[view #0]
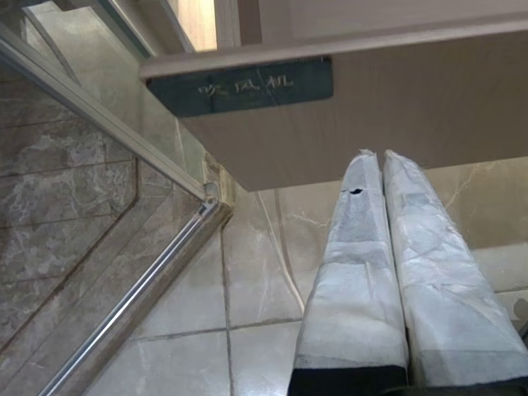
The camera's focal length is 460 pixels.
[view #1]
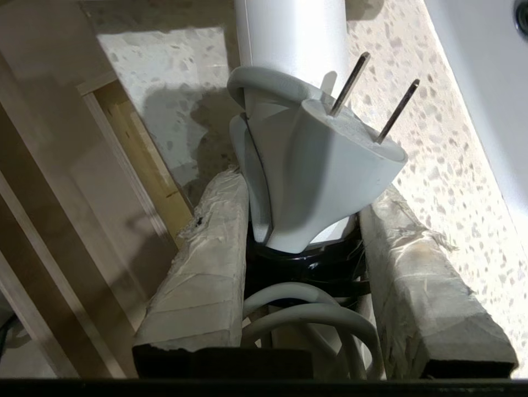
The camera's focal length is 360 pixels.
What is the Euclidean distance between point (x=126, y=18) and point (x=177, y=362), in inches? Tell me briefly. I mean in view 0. Straight line: 15.5 in.
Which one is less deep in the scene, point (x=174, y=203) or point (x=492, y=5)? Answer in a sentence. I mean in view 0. It's point (x=492, y=5).
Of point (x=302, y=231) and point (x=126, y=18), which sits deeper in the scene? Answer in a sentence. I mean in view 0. The farther one is point (x=302, y=231).
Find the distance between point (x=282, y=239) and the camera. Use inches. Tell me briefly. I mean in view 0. 23.6 in or so.
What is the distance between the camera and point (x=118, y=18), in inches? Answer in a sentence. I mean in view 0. I'd say 16.7 in.
